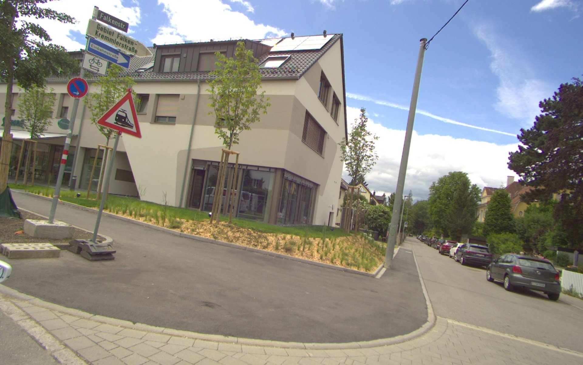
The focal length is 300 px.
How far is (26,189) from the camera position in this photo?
15.2 metres

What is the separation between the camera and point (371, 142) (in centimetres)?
1467

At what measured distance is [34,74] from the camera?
22.9ft

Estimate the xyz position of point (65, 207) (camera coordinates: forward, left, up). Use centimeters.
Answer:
(1073, 815, -57)

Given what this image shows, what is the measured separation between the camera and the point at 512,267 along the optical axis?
11.8 m

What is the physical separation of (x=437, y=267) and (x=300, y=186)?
899cm

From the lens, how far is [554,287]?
1107 centimetres

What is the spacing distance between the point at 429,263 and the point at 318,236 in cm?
1093

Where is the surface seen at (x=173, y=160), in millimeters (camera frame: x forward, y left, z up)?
(16902, 6737, 1657)

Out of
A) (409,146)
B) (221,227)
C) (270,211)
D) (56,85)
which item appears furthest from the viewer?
(56,85)

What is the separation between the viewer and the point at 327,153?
68.9ft

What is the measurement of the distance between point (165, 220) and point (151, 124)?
10.3 meters

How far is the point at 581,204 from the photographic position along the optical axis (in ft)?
73.1

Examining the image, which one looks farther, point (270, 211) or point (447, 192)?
point (447, 192)

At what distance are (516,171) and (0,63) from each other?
4249 centimetres

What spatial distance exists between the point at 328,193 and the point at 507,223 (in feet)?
121

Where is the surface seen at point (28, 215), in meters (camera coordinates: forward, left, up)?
(7.97, 7.02, -0.64)

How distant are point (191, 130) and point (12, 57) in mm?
9591

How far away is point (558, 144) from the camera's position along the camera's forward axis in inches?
978

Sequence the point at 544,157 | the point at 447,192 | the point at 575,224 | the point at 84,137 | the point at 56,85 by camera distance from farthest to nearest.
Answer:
the point at 447,192 → the point at 544,157 → the point at 575,224 → the point at 56,85 → the point at 84,137

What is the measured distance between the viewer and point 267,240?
31.2 ft

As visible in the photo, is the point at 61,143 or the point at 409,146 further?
the point at 61,143

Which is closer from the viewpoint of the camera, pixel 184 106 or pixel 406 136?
pixel 406 136
